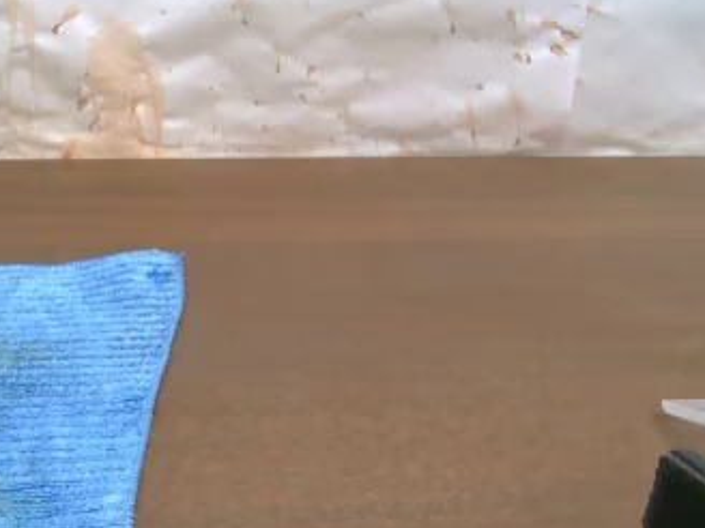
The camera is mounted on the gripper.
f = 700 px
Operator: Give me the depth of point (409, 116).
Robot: 60.8 centimeters
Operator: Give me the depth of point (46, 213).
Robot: 50.2 centimeters
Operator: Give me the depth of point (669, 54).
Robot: 61.1 centimeters
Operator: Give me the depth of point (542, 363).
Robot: 39.4 centimeters
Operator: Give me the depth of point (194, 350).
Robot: 38.3 centimeters
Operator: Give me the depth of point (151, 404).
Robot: 34.4 centimeters
